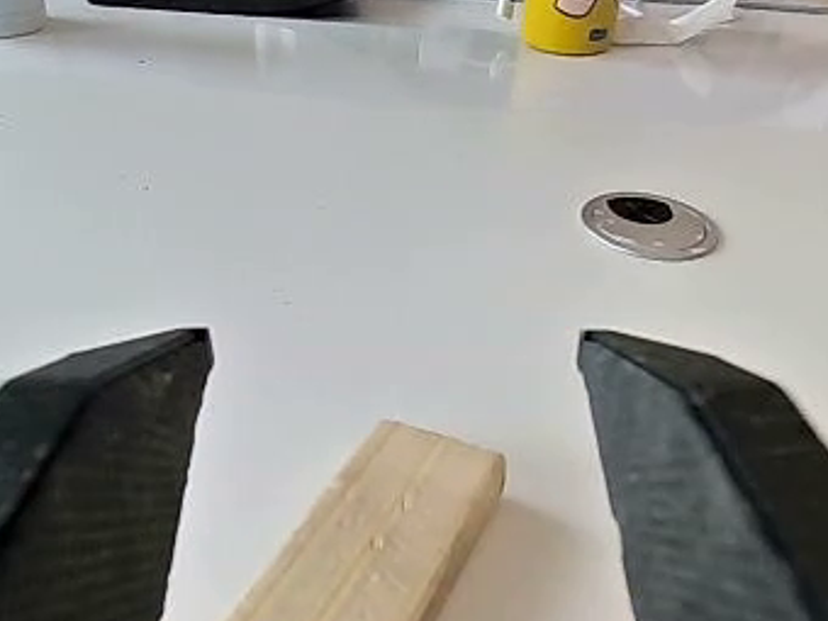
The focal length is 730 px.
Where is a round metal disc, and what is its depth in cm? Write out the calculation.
Position in the image: (649, 225)
Opposite edges: (583, 209), (718, 243)
Size in pixels = √((718 - 583)² + (243 - 209)²) = 139 px
Actual size ≈ 5.8 cm
Distance from the camera = focal length · actual size / size in pixels = 730 · 5.8 / 139 = 30.5 cm
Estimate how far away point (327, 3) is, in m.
0.609
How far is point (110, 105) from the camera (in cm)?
41.9
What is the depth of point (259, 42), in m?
0.535
